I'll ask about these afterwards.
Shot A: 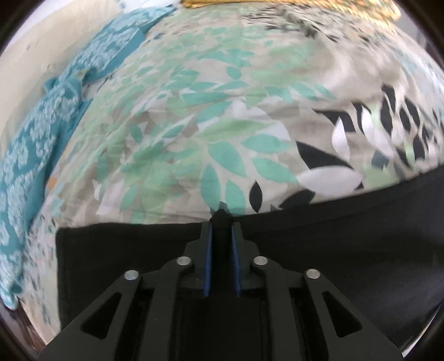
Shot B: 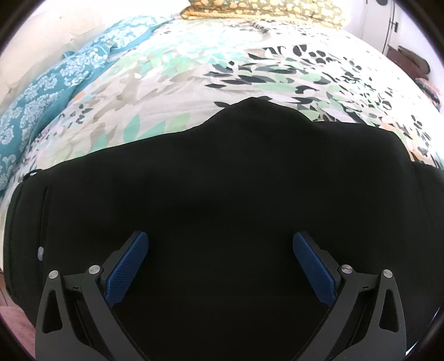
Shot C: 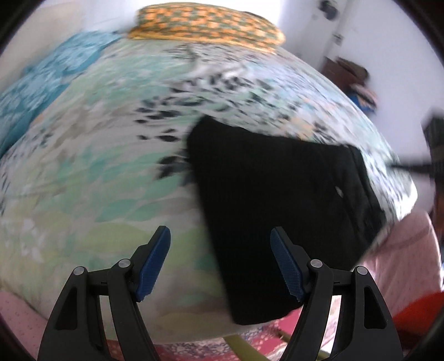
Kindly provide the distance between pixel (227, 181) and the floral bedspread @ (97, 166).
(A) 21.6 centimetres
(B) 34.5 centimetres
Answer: (A) 21.6 centimetres
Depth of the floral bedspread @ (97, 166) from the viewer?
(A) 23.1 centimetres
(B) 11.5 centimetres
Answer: (A) 23.1 centimetres
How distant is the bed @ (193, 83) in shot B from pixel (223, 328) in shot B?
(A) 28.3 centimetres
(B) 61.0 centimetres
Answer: (A) 28.3 centimetres
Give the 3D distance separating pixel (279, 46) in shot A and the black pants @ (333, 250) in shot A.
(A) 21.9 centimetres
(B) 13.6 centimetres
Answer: (A) 21.9 centimetres
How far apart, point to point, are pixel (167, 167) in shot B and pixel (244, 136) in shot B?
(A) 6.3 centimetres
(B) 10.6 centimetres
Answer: (A) 6.3 centimetres
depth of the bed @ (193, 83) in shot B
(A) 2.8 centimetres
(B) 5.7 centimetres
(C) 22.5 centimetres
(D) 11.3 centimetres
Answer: (C) 22.5 centimetres
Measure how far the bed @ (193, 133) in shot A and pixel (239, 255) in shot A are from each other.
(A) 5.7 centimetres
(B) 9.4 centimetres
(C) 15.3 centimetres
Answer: (B) 9.4 centimetres
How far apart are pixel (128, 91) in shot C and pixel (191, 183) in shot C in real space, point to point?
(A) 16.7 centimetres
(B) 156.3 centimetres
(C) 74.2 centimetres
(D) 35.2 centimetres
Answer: (D) 35.2 centimetres
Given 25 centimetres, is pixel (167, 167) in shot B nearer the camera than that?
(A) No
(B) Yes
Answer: (B) Yes
